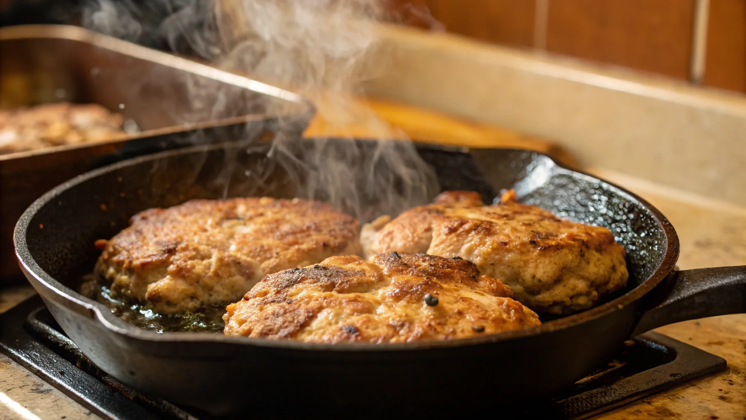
The estimated depth of the skillet rim from the camera is 37.1 centimetres.
The estimated depth of the golden-brown chicken patty at column 377, row 302 from the camera is 42.1 centimetres.
The straight-line distance between the skillet rim at column 219, row 338 and the golden-brown chicken patty at column 377, row 302 is 7.4 centimetres.
Between the surface at column 30, row 329 and the surface at column 162, row 191, the nearer to the camera turns out to be the surface at column 30, row 329.
